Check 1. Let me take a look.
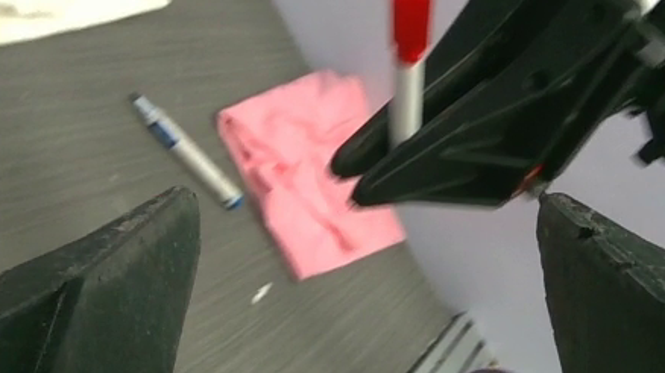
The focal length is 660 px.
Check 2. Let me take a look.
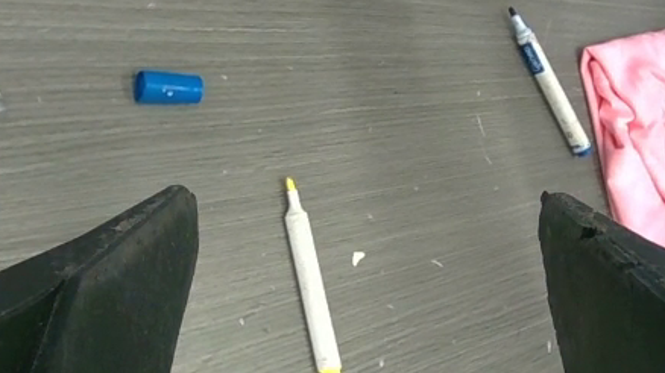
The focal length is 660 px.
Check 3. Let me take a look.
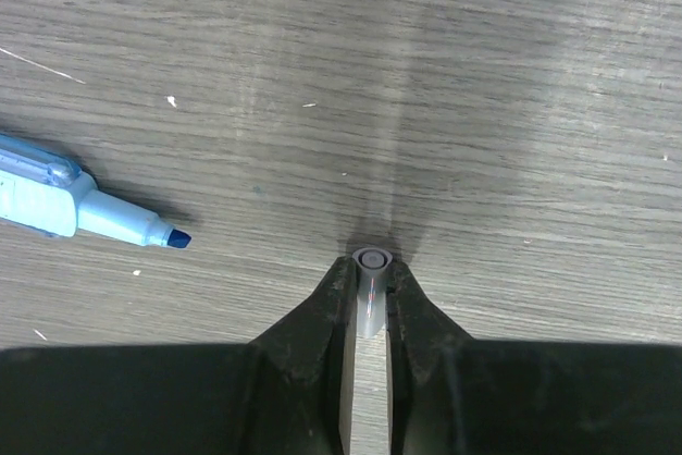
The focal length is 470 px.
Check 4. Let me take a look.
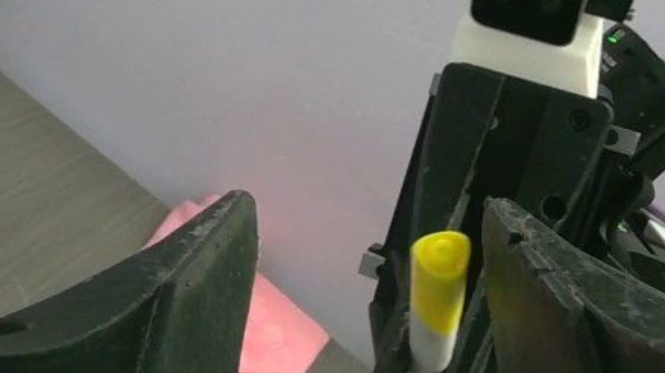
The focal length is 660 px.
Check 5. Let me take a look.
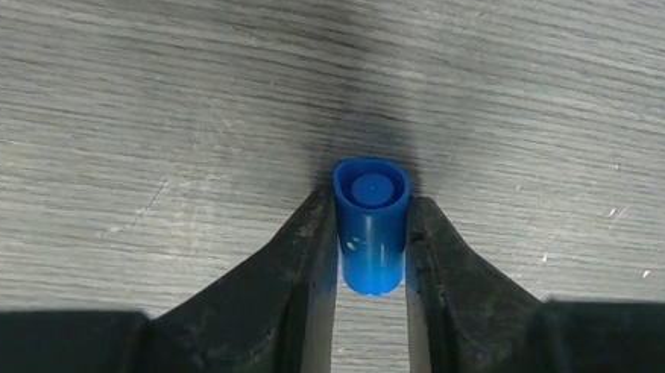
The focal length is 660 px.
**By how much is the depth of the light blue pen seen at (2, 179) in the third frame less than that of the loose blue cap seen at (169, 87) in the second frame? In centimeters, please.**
19.9 cm

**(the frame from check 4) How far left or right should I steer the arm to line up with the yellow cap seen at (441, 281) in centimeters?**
Right: 1.6 cm

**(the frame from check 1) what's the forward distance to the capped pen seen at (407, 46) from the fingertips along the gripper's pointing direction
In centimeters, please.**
6.1 cm

